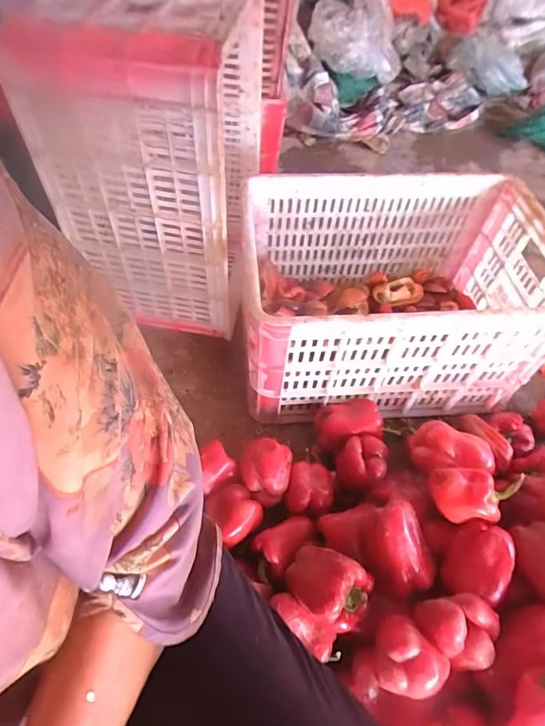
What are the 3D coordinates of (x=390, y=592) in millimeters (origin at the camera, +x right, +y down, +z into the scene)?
(155, 304, 557)

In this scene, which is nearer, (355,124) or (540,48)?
(355,124)

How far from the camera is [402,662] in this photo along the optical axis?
1.494 ft

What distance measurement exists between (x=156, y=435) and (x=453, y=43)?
176.6 cm

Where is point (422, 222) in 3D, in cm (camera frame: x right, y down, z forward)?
(29.0, -27.2, 85.7)

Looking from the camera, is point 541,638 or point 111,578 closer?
point 111,578

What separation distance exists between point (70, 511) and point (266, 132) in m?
0.993

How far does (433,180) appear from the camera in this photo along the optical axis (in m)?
0.791

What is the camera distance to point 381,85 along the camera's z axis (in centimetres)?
143.1

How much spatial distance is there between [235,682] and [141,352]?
0.709 feet

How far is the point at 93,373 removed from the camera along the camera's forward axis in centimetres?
19.5

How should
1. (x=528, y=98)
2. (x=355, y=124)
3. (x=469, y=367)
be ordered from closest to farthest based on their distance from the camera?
1. (x=469, y=367)
2. (x=355, y=124)
3. (x=528, y=98)

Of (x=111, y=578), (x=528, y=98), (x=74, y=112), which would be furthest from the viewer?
(x=528, y=98)

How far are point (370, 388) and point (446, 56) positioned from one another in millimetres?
1393

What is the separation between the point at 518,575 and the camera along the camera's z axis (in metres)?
0.561

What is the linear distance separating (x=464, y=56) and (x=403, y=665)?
1.738 meters

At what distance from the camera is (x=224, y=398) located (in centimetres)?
81.8

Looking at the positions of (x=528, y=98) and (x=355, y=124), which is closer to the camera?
(x=355, y=124)

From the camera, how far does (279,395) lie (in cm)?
71.6

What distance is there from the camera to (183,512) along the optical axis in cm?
27.6

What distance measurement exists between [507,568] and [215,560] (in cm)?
41.2

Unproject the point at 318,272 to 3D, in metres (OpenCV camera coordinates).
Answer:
(0.097, -0.191, 0.931)

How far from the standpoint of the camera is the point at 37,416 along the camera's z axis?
168 millimetres
